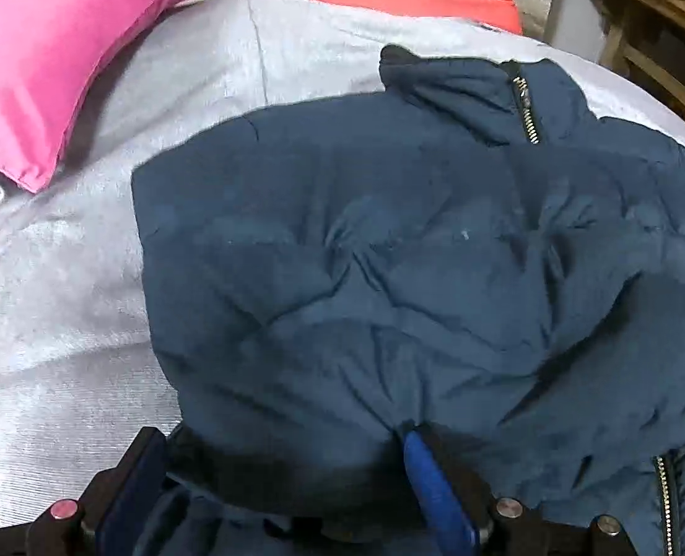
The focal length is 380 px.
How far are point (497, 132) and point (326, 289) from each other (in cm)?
17.8

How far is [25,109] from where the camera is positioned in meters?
0.186

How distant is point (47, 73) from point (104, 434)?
0.269m

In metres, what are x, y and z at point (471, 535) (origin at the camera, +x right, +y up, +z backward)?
(0.029, -0.051, -0.062)

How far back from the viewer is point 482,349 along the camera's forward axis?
118 mm

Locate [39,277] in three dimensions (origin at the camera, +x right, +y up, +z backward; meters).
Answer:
(-0.190, 0.008, -0.186)

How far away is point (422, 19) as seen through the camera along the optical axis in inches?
17.96

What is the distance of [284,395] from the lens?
11.4 centimetres

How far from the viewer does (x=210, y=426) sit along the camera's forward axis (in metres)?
0.112

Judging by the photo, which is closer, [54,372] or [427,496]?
[427,496]

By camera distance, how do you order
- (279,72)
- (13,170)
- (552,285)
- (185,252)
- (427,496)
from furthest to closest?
(279,72) → (13,170) → (185,252) → (552,285) → (427,496)

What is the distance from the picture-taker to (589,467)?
107 millimetres

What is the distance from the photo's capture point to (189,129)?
0.278 m

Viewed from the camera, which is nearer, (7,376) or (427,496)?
(427,496)

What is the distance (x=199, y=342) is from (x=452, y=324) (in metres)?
0.086

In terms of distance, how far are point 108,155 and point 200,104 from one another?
0.103m

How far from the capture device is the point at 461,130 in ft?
0.746

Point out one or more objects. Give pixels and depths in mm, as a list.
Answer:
- grey-covered bed (4,341): 158 mm
- navy jacket (407,278): 128 mm
